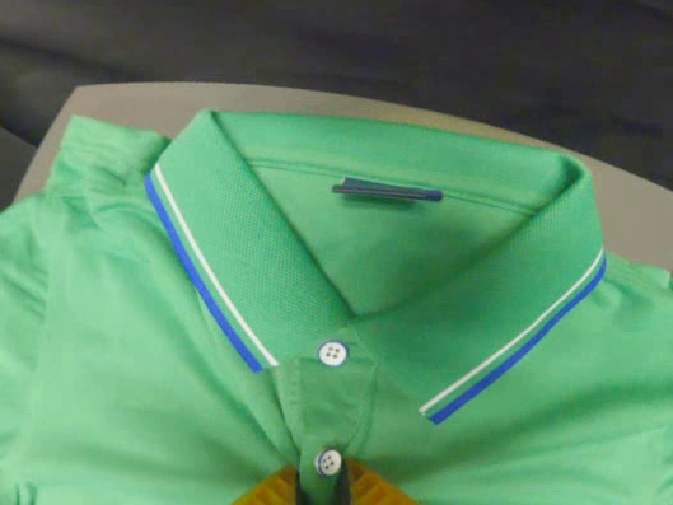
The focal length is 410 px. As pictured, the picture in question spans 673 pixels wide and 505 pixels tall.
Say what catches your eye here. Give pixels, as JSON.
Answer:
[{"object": "green polo shirt", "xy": [317, 378]}, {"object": "grey tabletop", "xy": [654, 213]}]

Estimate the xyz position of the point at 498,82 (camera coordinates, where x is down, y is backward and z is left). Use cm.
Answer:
(-36.3, -63.8, -28.7)

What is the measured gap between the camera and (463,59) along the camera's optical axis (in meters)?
0.596

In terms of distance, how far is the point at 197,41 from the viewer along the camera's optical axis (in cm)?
58.0

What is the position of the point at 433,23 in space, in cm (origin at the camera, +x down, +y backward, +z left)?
(-41.0, -51.9, -14.6)

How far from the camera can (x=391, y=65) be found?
647mm

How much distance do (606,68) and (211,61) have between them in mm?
677

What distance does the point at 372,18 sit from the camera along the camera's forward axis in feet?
1.726

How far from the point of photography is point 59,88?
63.6 centimetres

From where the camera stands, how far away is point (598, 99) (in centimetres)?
59.5

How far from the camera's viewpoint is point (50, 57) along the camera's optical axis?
53.5cm

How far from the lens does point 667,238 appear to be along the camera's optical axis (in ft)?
1.260
